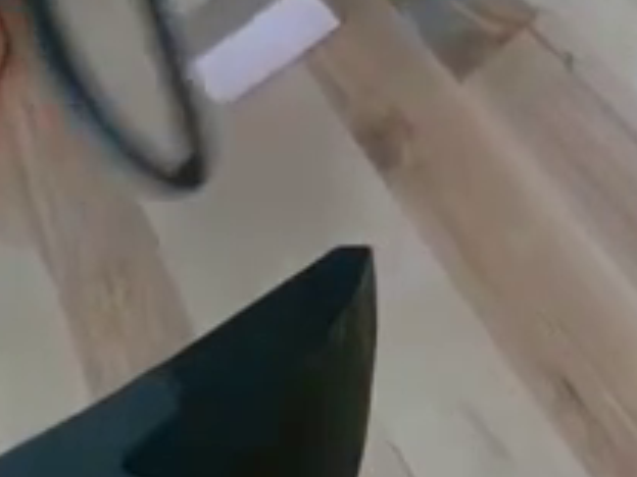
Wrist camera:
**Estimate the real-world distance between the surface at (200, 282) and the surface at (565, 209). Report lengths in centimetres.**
14.3 cm

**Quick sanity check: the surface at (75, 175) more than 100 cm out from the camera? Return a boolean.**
False

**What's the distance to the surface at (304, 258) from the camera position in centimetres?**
36.6 cm

